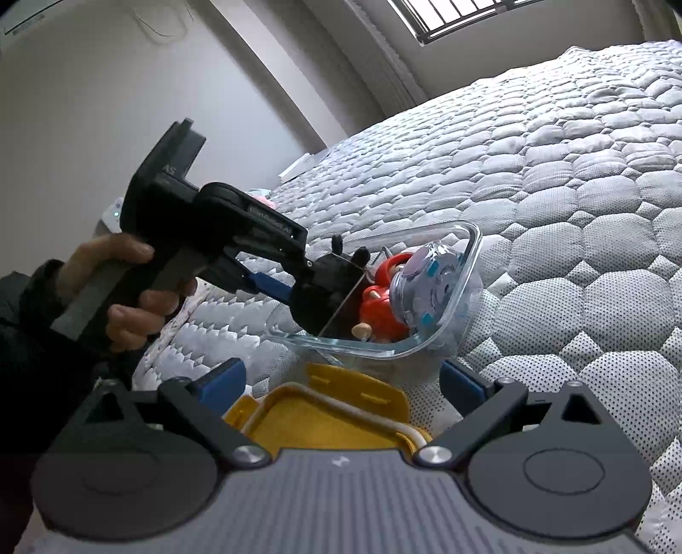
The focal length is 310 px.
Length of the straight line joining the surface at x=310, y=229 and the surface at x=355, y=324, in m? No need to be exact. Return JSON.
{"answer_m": 0.40}
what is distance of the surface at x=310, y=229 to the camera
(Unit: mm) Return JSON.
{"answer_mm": 631}
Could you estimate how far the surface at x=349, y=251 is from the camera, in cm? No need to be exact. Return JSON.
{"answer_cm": 45}
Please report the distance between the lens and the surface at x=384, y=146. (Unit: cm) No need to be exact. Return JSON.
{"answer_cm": 87}
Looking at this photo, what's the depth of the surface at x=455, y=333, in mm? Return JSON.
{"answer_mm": 216}
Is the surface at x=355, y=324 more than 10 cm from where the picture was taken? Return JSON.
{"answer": true}
